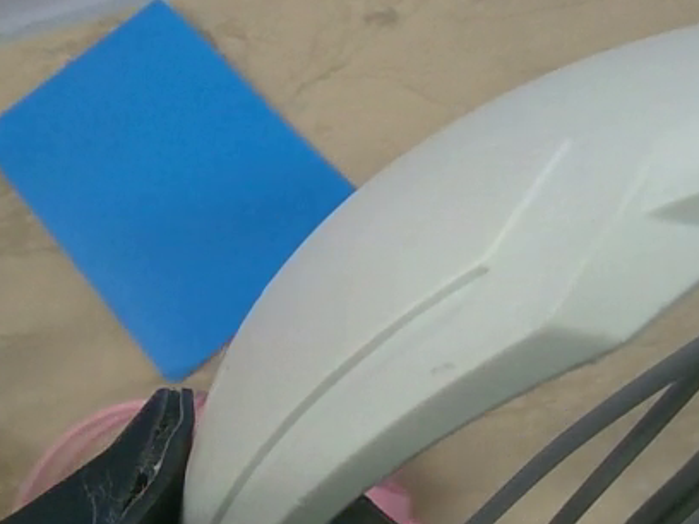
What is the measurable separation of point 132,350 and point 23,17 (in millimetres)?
292

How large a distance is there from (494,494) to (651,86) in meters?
0.340

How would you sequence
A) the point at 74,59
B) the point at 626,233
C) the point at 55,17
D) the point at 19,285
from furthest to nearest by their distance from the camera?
the point at 55,17
the point at 74,59
the point at 19,285
the point at 626,233

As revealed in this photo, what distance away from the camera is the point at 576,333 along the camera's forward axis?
0.063 metres

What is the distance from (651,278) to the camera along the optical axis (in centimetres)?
6.3

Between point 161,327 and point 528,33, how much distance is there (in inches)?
11.77

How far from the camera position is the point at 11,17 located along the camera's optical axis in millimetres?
538

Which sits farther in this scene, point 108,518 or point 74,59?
point 74,59

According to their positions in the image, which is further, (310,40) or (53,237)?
(310,40)

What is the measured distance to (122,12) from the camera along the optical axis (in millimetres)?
528

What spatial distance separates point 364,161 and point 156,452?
376 millimetres

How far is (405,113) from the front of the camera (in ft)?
1.558

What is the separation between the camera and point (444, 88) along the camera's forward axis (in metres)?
0.481

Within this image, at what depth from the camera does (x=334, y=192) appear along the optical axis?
0.453 meters

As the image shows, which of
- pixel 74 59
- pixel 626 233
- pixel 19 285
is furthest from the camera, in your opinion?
pixel 74 59

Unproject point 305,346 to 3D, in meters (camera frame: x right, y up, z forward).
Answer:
(-0.005, -0.009, 0.077)

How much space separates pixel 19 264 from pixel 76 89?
124 millimetres

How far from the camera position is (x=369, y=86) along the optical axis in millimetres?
486

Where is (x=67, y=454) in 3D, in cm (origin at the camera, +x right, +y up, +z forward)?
(-16.1, -11.0, 40.1)

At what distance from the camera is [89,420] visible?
15.18 inches

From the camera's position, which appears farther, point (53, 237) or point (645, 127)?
point (53, 237)

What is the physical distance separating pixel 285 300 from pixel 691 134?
0.044m

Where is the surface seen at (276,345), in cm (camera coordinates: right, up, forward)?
(-0.8, -0.9, 8.2)
